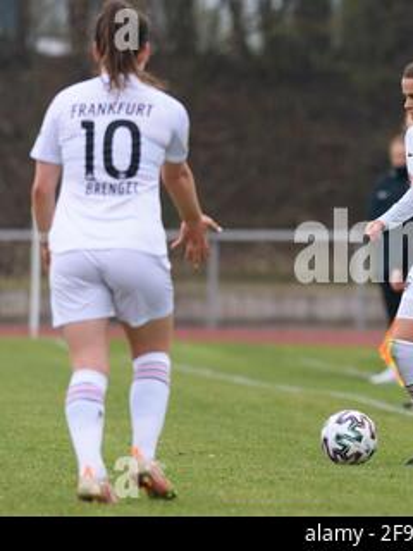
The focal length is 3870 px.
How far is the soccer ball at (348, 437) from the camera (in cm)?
2009.4
